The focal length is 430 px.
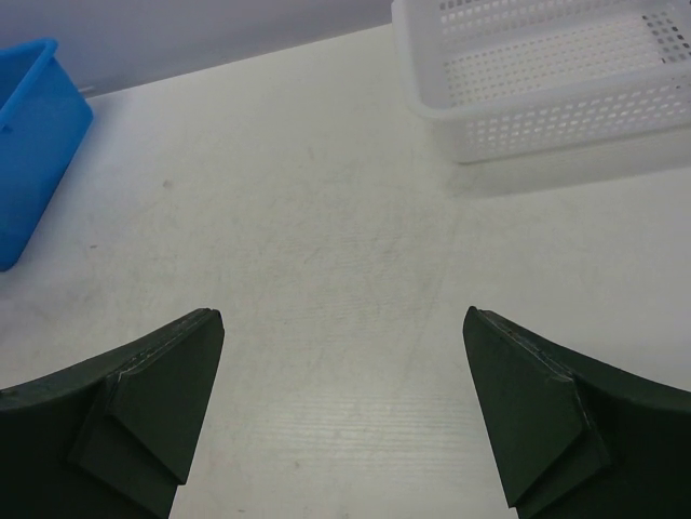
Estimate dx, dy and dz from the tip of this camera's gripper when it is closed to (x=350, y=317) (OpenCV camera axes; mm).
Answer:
(10, 37, 249)

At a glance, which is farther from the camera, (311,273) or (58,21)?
(58,21)

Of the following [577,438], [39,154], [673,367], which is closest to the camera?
[577,438]

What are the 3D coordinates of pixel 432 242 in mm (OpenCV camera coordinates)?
(86, -15, 413)

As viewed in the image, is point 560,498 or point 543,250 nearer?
point 560,498

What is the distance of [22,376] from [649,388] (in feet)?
1.952

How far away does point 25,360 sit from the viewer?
491 mm

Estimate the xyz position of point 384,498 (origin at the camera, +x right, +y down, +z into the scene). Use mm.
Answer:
(31, 180, 315)

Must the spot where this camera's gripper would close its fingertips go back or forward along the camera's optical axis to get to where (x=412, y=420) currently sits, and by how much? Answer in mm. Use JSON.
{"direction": "forward", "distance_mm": 188}

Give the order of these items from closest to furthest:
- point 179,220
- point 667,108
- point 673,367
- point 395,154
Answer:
1. point 673,367
2. point 667,108
3. point 395,154
4. point 179,220

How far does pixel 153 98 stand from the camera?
70.0 centimetres

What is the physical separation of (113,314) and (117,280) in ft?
0.149

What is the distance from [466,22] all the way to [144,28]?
547 mm

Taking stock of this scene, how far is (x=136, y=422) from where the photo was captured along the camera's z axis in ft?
0.287

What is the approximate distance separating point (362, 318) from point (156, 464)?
304 millimetres

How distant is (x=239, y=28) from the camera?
709mm

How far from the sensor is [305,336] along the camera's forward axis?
1.319 ft

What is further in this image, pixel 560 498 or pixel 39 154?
pixel 39 154

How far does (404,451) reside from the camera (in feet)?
1.077

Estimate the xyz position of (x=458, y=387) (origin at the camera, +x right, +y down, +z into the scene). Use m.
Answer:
(0.092, 0.104, 0.340)

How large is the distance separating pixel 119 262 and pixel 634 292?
1.794 feet

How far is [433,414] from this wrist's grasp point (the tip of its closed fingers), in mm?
226

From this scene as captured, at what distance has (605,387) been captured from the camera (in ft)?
0.247

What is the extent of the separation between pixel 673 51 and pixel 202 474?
0.624 m

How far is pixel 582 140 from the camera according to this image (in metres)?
0.415

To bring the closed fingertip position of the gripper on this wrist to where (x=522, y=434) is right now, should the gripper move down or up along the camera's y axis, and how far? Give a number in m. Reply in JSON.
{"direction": "down", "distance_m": 0.023}

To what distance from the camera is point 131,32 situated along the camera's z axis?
2.414ft
